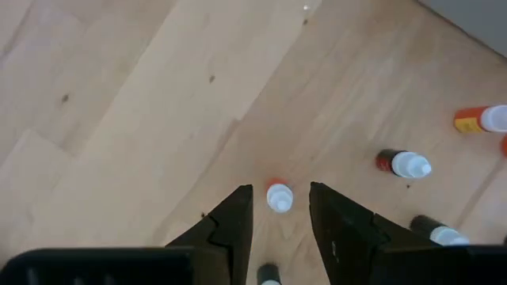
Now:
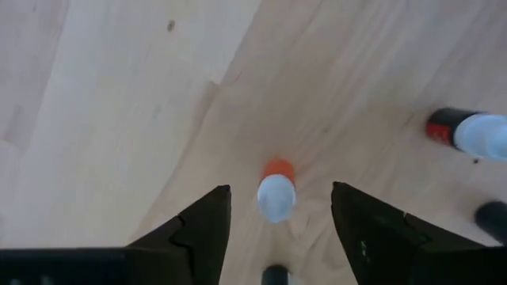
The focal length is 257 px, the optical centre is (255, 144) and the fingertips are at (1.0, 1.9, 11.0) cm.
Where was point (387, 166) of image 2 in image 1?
[352, 187]
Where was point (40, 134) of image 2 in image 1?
[92, 144]
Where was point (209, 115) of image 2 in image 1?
[230, 142]
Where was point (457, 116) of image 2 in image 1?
[393, 152]
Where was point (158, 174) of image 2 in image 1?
[183, 184]
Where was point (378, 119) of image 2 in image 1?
[345, 153]
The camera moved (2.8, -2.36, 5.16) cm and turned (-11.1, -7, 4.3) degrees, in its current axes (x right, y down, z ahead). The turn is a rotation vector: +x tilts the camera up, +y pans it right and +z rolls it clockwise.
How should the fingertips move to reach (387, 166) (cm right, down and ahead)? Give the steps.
Same point in image 1: (352, 187)
Lens distortion: small
Without the rotation = (352, 187) rotated by (11.1, 7, -4.3) degrees = (390, 129)
Disparity in y = 129 − 166 = -37 px
Pixels from centre = 129 − 144 = -15 px
Depth = (focal length × move down − pixels from centre × move ahead) ÷ disparity = (257 × (-2.36) − (-15) × 5.16) ÷ (-37) = (-606.52 − (-77.4)) ÷ (-37) = -529.12 ÷ (-37) = 14.3 cm
Right of the camera = (x − centre x) × depth ÷ focal length = (387 − 255) × 14.3 ÷ 257 = 7.3 cm
Down from the camera = (y − centre y) × depth ÷ focal length = (166 − 144) × 14.3 ÷ 257 = 1.2 cm
From the fingertips = (right, down, depth) − fingertips = (7.3, 1.2, 14.3) − (1.0, 1.9, 11.0) = (6.3, -0.7, 3.3) cm
Between the fingers? no
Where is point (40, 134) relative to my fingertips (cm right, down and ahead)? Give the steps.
Same point in image 1: (92, 144)
Lens distortion: small
Without the rotation = (92, 144) rotated by (11.1, 7, -4.3) degrees = (130, 106)
Disparity in x = 130 − 40 = 90 px
Pixels from centre = 130 − 255 = -125 px
Depth = (focal length × move right − pixels from centre × move ahead) ÷ disparity = (257 × 2.8 − (-125) × 5.16) ÷ 90 = (719.6 − (-645)) ÷ 90 = 1364.6 ÷ 90 = 15.2 cm
Right of the camera ≈ -12.9 cm
Down from the camera ≈ -0.6 cm
From the fingertips = (right, down, depth) − fingertips = (-12.9, -0.6, 15.2) − (1.0, 1.9, 11.0) = (-13.9, -2.5, 4.2) cm
Between the fingers? no
